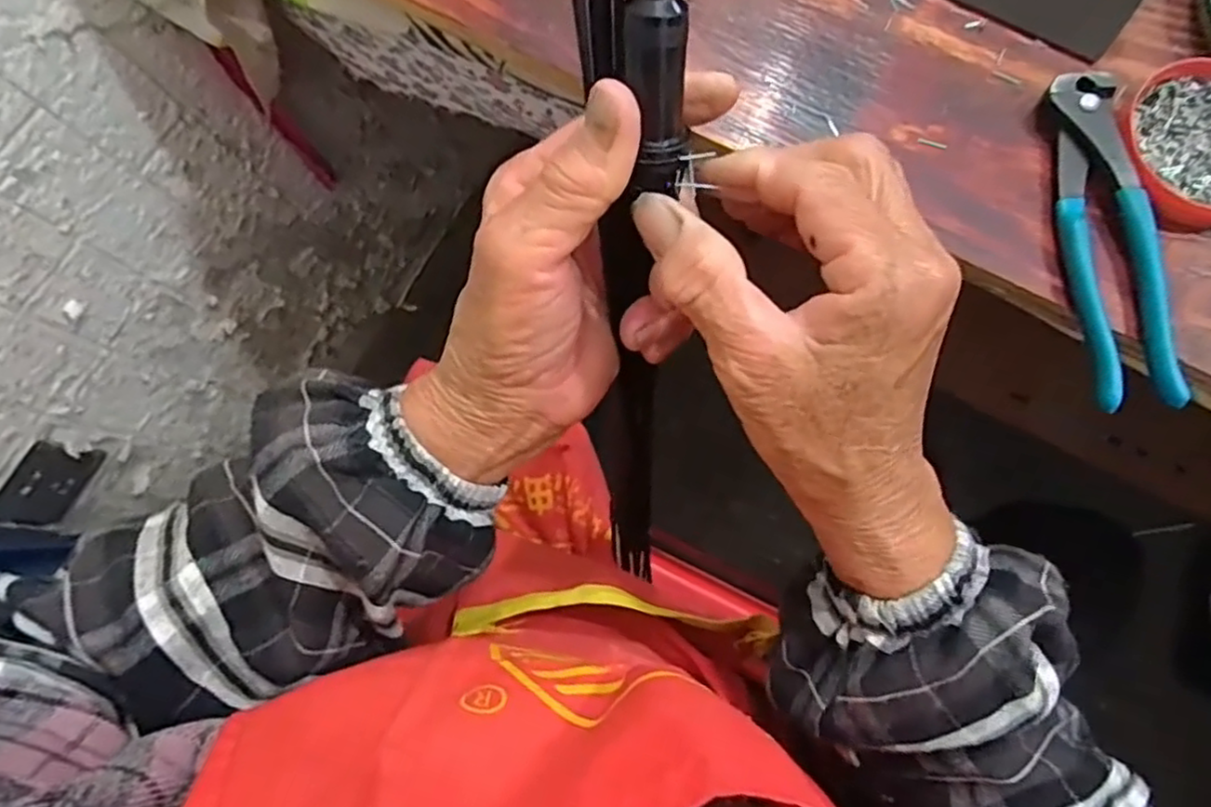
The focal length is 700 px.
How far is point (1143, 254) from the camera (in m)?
0.320
